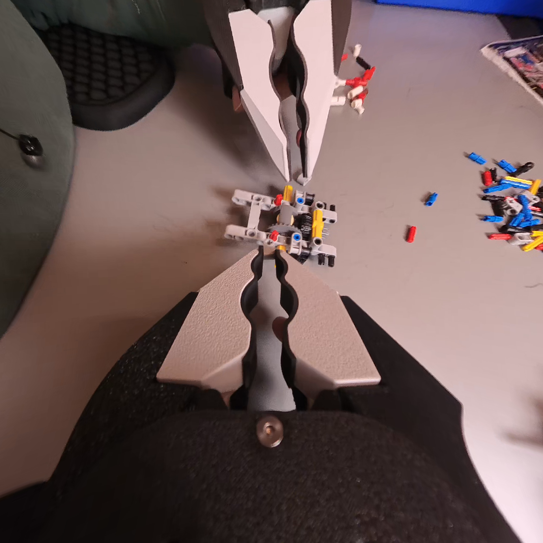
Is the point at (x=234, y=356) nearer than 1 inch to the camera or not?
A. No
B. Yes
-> A
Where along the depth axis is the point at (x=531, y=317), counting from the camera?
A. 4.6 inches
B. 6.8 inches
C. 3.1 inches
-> B
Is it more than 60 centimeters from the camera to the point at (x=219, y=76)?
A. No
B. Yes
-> A
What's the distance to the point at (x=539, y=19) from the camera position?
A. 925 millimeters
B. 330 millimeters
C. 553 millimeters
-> B
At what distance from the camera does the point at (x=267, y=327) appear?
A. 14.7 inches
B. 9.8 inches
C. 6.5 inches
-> C
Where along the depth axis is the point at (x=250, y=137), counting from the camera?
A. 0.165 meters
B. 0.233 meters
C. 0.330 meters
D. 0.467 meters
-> B
